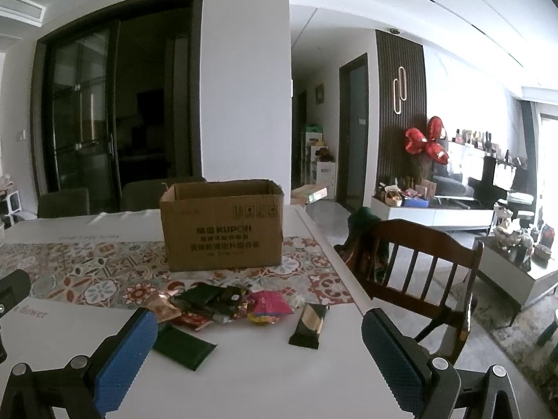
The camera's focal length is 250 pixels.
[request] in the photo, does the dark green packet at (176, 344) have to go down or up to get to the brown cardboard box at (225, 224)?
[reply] up
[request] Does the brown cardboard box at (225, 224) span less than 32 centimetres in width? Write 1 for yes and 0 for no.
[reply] 1
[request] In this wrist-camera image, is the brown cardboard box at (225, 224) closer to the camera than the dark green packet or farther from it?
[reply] farther
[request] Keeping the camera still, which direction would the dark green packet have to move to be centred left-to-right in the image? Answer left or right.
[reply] right
